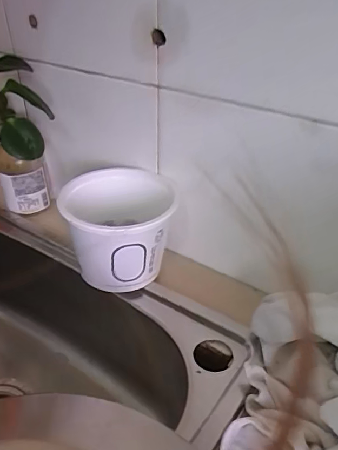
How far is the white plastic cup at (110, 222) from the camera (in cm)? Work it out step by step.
Opposite edges: (117, 167), (117, 293)
True size ≈ 12.7 cm
Size in the image = 293 - 167 = 126 px
Focal length ≈ 430 px
Depth = focal length * true size / size in the image = 430 * 12.7 / 126 = 43.3 cm
